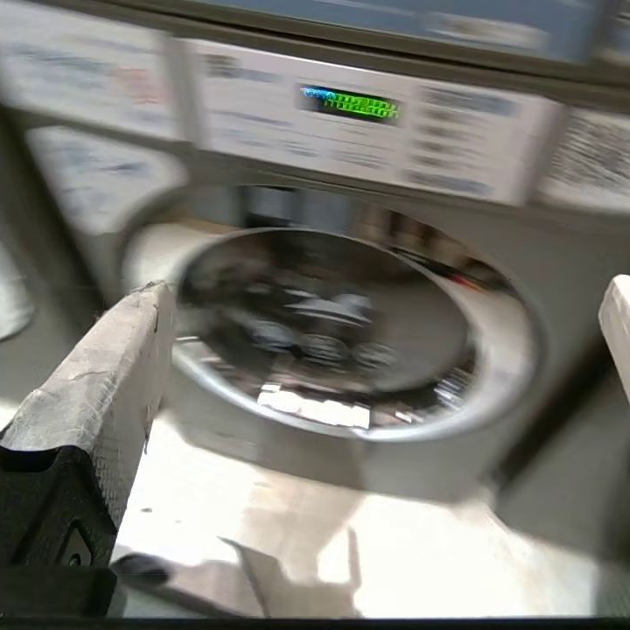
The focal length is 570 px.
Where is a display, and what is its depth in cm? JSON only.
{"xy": [359, 106], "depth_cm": 42.8}
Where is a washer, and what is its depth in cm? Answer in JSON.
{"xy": [510, 180], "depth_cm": 46.1}
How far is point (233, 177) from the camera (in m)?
0.521
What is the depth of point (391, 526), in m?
1.156
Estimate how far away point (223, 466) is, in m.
1.218
